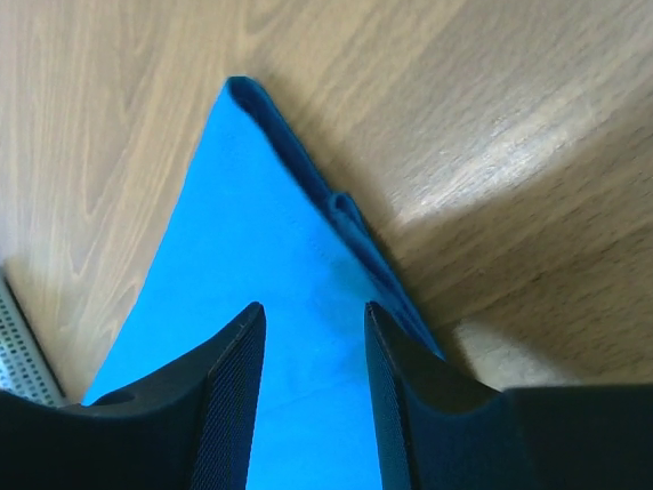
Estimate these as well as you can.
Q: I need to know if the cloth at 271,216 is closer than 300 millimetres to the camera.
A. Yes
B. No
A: A
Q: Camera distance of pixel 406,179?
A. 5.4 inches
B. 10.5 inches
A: A
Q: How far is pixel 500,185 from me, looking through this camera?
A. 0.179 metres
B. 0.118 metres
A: B
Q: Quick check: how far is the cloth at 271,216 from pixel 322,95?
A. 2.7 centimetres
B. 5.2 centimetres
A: B
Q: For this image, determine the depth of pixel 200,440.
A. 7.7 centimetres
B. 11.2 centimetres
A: A
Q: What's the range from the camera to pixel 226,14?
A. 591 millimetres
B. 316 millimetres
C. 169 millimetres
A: C
